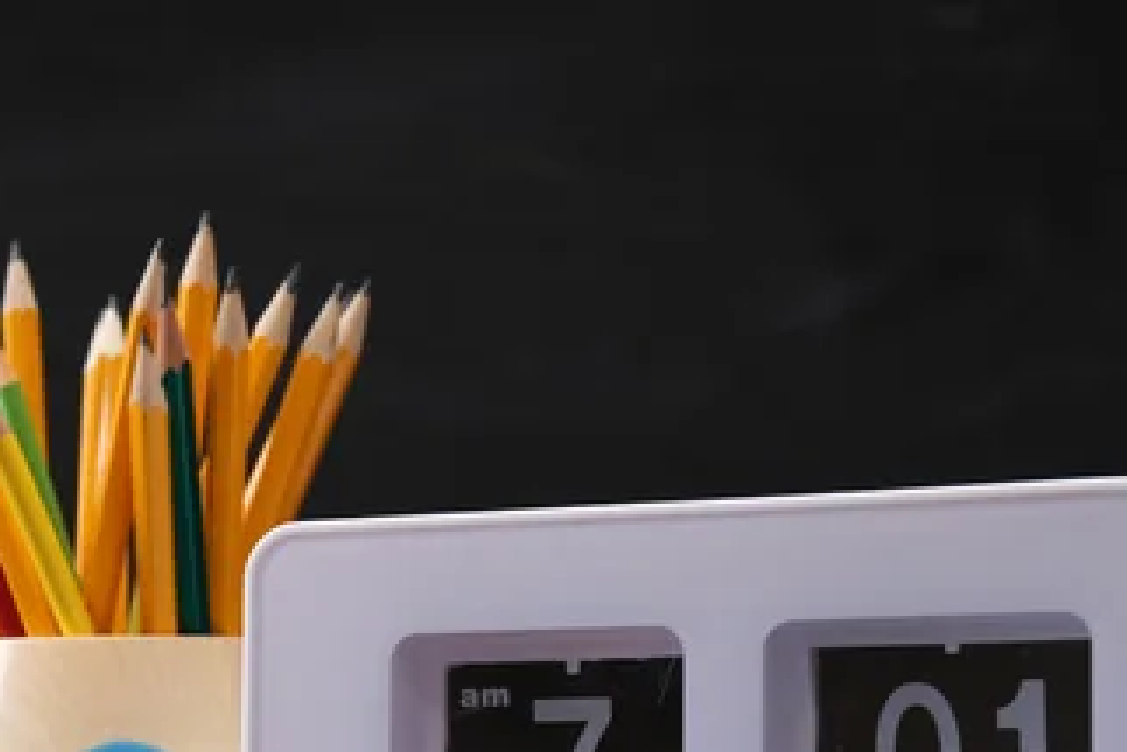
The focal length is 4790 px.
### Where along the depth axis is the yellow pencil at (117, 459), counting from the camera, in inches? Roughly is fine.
36 in

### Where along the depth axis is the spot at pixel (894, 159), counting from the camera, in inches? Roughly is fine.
47 in

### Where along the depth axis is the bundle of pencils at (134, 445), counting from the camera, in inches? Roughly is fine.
36 in

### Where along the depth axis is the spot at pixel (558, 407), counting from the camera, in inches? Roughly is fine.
47 in

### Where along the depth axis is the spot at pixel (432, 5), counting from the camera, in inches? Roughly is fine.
47 in

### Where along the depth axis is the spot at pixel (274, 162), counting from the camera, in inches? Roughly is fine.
47 in

